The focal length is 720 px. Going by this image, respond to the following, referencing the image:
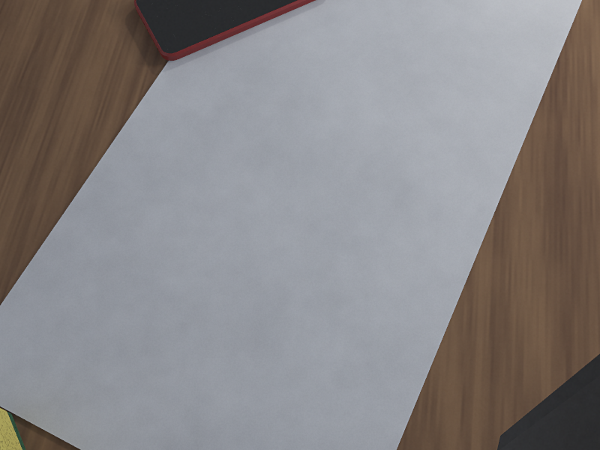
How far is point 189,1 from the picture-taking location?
59.4cm

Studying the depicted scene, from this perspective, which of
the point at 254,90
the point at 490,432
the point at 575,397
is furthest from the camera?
the point at 254,90

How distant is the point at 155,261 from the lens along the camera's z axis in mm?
502

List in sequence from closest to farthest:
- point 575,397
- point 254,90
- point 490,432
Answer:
point 575,397 → point 490,432 → point 254,90

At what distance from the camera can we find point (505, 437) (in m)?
0.344

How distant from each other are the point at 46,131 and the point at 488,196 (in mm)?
337

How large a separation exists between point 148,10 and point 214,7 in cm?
5.5

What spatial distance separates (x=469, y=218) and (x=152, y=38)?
0.951ft

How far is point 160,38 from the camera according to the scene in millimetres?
578

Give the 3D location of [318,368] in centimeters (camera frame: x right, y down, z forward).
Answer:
(1.2, 9.3, 46.4)

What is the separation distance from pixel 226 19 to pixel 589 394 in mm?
450

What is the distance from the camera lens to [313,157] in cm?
53.3

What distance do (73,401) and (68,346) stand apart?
0.038 m

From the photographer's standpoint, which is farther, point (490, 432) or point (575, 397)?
point (490, 432)

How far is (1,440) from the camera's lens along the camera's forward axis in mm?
418

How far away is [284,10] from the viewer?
589mm

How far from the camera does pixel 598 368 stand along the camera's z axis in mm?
221

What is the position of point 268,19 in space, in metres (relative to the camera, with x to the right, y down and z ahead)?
(-0.026, -0.169, 0.588)

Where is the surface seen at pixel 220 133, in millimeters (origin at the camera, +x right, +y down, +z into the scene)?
(-61, -70, 546)

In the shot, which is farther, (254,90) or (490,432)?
(254,90)

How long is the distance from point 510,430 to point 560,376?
0.139 meters

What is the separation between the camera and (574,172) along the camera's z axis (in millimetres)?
520
